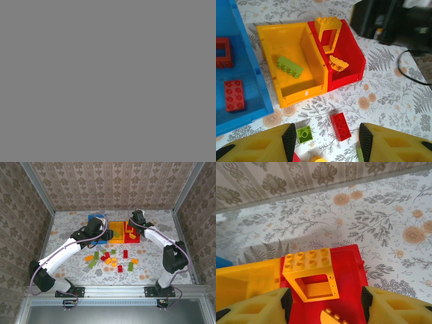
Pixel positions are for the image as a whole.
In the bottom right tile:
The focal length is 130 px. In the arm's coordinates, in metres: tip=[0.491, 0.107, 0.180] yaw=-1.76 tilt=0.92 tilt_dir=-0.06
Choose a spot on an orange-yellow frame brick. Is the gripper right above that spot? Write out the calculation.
Orange-yellow frame brick: pixel (310, 273)
Where the gripper would land: (340, 303)
Error right in the image ≈ -0.032 m
Error up in the image ≈ 0.032 m
Image right, in the arm's axes = (cos(yaw), sin(yaw)) = (cos(-1.76), sin(-1.76)) = (-0.188, -0.982)
Image up, in the arm's axes = (-sin(yaw), cos(yaw)) = (0.982, -0.188)
Move = error right × image right + error up × image up = -0.032 × (-0.188, -0.982) + 0.032 × (0.982, -0.188) = (0.037, 0.025) m
New position = tip + move = (0.491, 0.107) + (0.037, 0.025) = (0.528, 0.132) m
Length of the move = √(0.037² + 0.025²) = 0.045 m
Lined up (within 0.02 m)? 0.045 ≥ 0.02, so no
